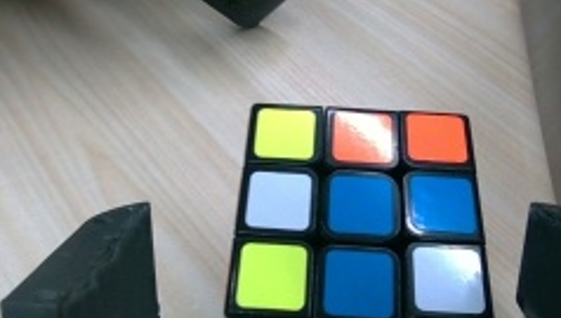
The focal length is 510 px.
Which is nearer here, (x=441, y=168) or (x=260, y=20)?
(x=441, y=168)

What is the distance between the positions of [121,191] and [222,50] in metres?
0.08

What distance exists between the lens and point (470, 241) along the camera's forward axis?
4.30 inches

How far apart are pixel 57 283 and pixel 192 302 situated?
0.331ft

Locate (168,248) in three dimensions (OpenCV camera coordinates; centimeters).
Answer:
(-3.8, 3.1, 17.4)

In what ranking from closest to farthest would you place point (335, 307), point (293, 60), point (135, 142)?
1. point (335, 307)
2. point (135, 142)
3. point (293, 60)

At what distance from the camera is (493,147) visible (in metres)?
0.19

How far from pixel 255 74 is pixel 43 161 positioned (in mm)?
89

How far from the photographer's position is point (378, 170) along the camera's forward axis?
12.0cm

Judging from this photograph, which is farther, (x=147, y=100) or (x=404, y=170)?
(x=147, y=100)

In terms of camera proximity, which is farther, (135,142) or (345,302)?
(135,142)

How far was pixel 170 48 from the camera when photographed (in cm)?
22.5

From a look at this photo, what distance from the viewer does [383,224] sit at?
0.11 metres

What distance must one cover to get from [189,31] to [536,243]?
0.586ft

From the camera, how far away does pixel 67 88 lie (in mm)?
214

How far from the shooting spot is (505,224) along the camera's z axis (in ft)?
0.58

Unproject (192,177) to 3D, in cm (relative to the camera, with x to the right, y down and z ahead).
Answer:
(-3.2, 0.7, 18.9)

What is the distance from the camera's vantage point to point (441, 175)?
118mm

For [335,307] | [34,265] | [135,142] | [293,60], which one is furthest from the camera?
[293,60]

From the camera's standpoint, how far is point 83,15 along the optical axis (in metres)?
0.24

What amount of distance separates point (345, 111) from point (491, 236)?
0.267 ft

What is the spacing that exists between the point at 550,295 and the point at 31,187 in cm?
17.2

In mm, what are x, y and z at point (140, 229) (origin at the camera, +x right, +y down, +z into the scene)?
(-23, 12, 86)
